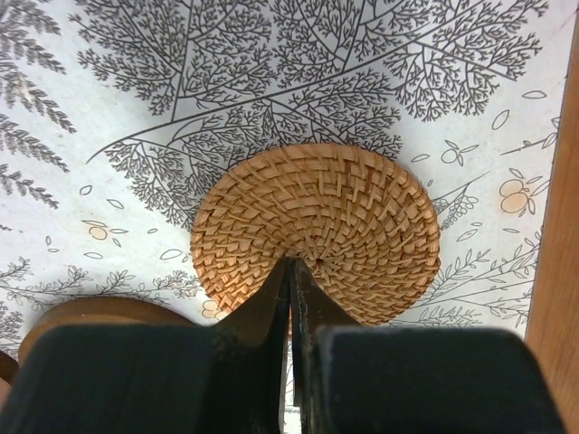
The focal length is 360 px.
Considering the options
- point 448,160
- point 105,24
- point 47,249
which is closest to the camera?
point 105,24

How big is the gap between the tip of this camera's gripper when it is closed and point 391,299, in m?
0.051

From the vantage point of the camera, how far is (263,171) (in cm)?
13.0

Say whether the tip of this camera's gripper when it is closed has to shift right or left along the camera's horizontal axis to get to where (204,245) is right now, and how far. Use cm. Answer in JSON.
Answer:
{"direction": "left", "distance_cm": 3.6}

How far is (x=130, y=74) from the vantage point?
11.6 cm

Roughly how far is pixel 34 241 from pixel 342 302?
14.1 centimetres

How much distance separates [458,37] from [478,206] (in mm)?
65

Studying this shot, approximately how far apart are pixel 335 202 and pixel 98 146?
0.091 m

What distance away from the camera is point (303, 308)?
9.0cm

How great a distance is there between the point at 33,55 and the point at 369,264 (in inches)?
5.59

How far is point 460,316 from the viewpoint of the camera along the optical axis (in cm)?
17.8

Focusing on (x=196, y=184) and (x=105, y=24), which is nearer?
(x=105, y=24)

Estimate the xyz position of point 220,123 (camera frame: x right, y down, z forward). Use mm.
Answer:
(-26, -35, 125)

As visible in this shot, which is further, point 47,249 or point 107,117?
point 47,249

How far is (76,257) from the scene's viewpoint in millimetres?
161

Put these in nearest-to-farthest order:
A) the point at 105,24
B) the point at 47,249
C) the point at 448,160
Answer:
the point at 105,24, the point at 448,160, the point at 47,249

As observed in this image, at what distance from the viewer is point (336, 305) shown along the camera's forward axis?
0.304 ft

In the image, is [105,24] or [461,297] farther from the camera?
[461,297]

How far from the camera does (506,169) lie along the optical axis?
0.435 feet

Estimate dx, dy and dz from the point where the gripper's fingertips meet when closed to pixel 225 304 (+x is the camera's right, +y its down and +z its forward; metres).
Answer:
(-0.031, 0.021, 0.019)

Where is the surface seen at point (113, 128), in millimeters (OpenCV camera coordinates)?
(-65, -33, 127)

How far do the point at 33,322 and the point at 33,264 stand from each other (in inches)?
1.73

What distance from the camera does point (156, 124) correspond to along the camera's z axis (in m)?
0.126

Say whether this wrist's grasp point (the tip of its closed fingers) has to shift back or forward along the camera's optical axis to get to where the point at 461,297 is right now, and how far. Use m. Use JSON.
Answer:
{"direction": "forward", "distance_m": 0.021}

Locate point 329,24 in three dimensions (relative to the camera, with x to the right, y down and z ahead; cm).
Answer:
(1.1, -6.0, 10.7)

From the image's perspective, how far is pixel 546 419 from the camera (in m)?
0.028

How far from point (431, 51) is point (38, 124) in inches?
5.43
